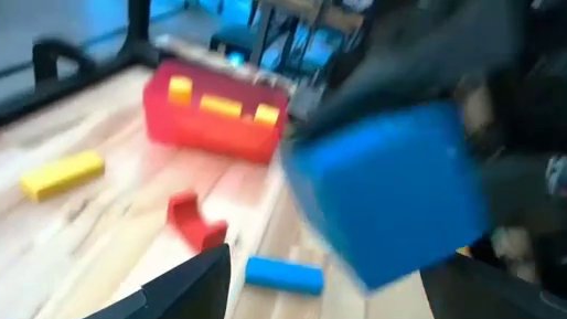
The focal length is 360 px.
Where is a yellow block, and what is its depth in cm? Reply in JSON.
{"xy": [51, 180], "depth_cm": 34.8}
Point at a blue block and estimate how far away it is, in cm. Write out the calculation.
Location: (271, 274)
Edges: (246, 268), (322, 283)
Size in the image = √((322 − 246)² + (283 − 268)²) = 77 px
Physical size ≈ 7.5 cm
Distance from the camera = focal length × physical size ÷ size in the image = 360 × 7.5 ÷ 77 = 35.1 cm
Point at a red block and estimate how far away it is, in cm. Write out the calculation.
Location: (181, 125)
Edges: (143, 96), (283, 124)
Size in the image = √((283 − 143)² + (124 − 96)²) = 143 px
Physical size ≈ 17.8 cm
Distance from the camera = focal length × physical size ÷ size in the image = 360 × 17.8 ÷ 143 = 44.8 cm
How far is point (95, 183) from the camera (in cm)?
38.2
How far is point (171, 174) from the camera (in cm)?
43.2
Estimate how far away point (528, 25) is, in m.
0.12
